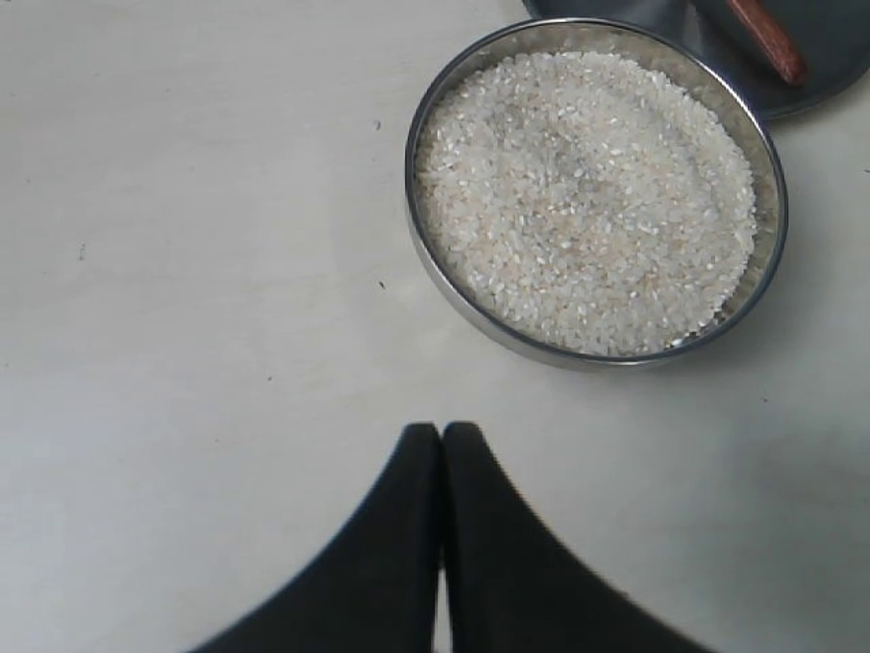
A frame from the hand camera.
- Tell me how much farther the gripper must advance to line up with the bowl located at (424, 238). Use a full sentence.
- Depth-wise, along the approach, the bowl located at (424, 238) lies in front of the fingers by 11.6 cm.
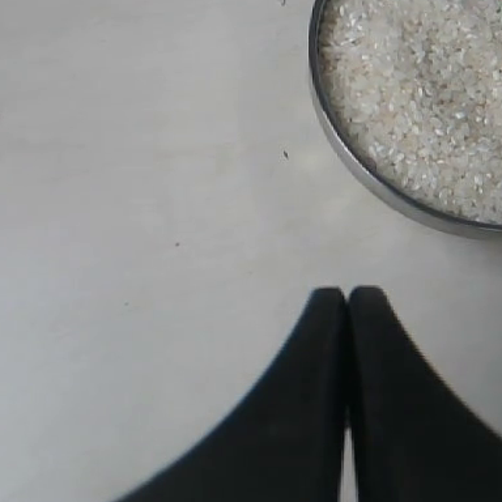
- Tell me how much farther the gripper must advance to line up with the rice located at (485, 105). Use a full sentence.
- Depth-wise, along the approach, the rice located at (485, 105) lies in front of the fingers by 13.5 cm.
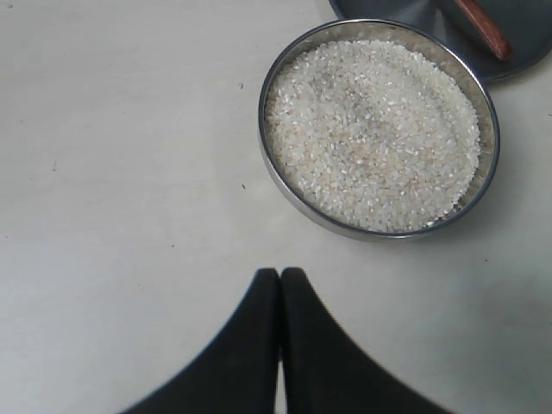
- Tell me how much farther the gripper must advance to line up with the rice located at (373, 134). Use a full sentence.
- Depth-wise, along the approach, the rice located at (373, 134) lies in front of the fingers by 14.0 cm.
